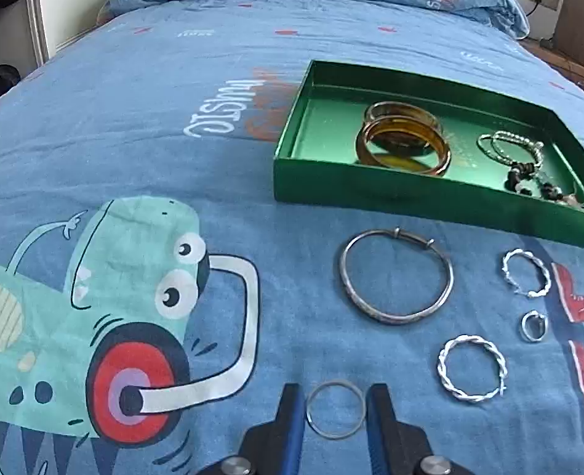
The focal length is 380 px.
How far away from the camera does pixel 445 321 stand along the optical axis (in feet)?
0.654

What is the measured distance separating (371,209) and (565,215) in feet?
0.490

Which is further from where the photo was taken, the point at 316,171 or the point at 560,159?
the point at 560,159

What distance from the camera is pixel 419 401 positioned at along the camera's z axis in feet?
0.548

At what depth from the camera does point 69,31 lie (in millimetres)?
1217

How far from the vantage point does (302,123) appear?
345mm

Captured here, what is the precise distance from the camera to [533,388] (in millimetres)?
165

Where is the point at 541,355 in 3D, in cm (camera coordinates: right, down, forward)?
(14.6, 6.6, 17.9)

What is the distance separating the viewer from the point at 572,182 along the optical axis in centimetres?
31.0

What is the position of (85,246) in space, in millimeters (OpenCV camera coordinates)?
(-150, 1, 245)

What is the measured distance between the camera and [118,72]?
52.1 centimetres

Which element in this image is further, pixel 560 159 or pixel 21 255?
pixel 560 159

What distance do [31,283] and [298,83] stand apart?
0.351 metres

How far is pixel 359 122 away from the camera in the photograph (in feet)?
1.158

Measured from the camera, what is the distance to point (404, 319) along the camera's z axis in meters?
0.200

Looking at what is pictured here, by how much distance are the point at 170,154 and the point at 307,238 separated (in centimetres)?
15.4

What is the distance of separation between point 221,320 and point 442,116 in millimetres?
322

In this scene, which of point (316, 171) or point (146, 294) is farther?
point (316, 171)

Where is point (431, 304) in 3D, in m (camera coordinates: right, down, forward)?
(0.081, 0.038, 0.207)

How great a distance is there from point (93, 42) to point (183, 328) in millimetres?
914

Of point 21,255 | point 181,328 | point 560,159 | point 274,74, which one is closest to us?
point 181,328

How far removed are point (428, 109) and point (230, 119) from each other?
213 mm

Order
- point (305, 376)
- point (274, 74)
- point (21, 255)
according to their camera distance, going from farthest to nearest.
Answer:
1. point (274, 74)
2. point (21, 255)
3. point (305, 376)
